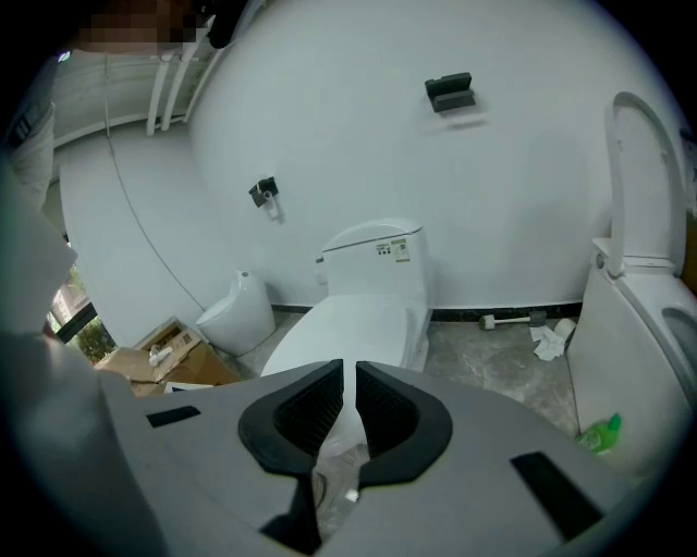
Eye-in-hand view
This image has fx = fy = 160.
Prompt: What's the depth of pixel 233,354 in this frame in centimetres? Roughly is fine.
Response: 111

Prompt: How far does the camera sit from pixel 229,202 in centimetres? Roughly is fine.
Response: 119

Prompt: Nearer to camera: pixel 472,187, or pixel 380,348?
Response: pixel 380,348

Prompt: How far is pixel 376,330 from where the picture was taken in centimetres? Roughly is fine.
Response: 38

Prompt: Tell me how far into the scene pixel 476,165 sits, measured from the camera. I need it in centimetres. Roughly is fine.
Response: 46

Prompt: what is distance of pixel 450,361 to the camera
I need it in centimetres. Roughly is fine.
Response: 65

